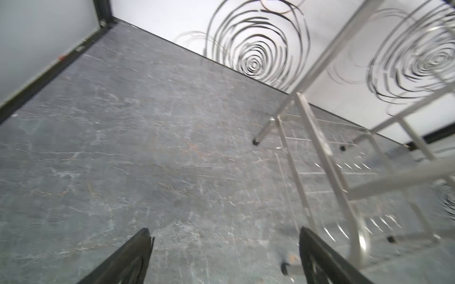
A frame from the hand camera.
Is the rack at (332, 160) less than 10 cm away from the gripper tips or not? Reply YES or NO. NO
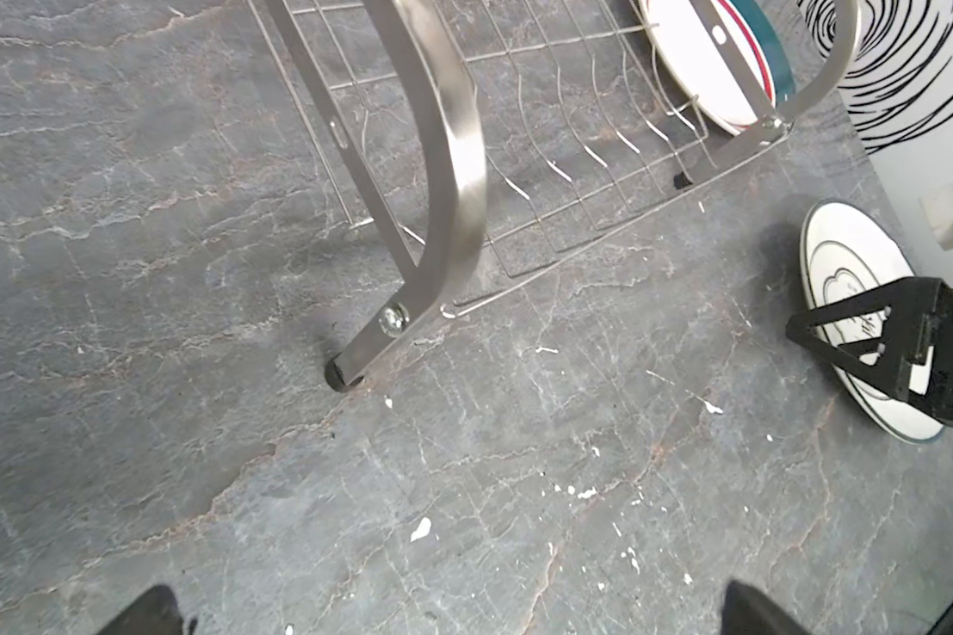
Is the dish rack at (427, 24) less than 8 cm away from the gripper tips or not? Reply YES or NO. NO
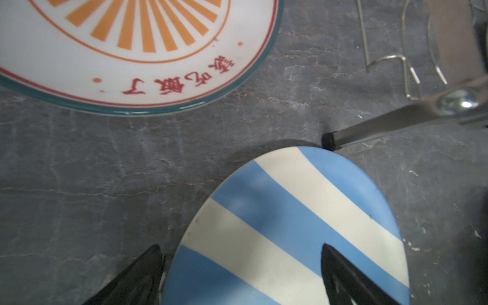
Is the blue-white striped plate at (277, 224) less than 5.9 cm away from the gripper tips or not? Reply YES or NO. YES
